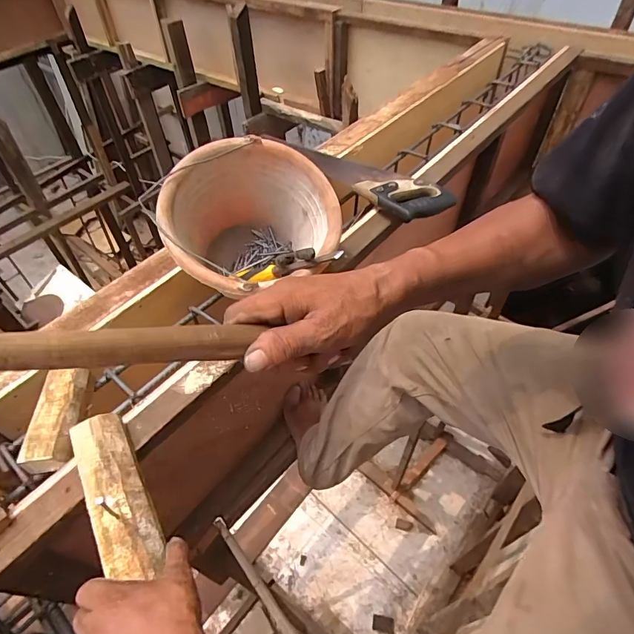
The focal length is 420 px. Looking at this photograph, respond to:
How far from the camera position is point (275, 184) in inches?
27.18

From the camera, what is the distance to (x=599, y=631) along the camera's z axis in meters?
0.36

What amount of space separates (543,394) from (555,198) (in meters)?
0.26

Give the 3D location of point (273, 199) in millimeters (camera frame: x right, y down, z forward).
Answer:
(-77, -204, 710)

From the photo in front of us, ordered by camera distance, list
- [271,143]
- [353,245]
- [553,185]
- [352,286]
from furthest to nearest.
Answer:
[353,245] → [271,143] → [553,185] → [352,286]

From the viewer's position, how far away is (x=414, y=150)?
1036 mm

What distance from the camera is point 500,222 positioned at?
0.39 m

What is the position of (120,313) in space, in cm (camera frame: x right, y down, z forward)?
(-31.4, -0.7, 64.6)

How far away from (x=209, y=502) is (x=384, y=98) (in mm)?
1637

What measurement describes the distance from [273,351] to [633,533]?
351 mm

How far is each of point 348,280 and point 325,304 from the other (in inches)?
1.37

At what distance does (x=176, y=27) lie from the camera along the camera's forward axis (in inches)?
82.67

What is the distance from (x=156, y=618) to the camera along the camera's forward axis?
13.46 inches

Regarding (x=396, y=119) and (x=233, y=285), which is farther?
(x=396, y=119)

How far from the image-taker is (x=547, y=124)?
130.8cm

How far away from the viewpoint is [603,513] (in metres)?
0.39

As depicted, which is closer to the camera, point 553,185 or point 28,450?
point 553,185

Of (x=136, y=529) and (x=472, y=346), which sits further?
(x=472, y=346)

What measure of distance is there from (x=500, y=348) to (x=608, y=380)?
25.1cm

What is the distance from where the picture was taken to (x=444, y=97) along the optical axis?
44.65 inches

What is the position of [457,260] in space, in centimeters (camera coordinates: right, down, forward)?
(12.0, -4.9, 36.5)

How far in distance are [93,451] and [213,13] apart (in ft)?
7.40

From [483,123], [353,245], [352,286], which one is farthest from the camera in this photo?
[483,123]
